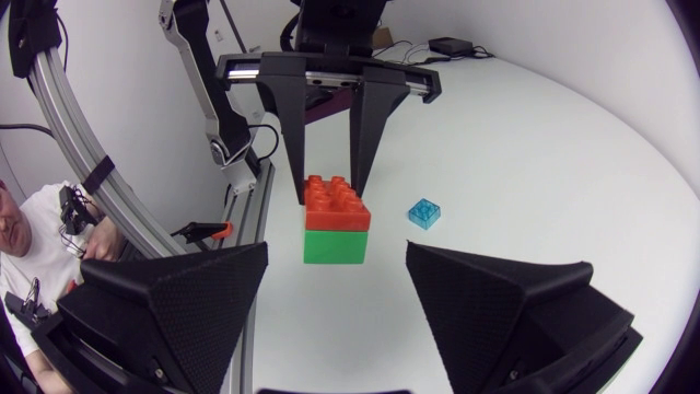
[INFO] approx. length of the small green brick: 3.1 cm
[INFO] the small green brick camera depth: 12.0 cm
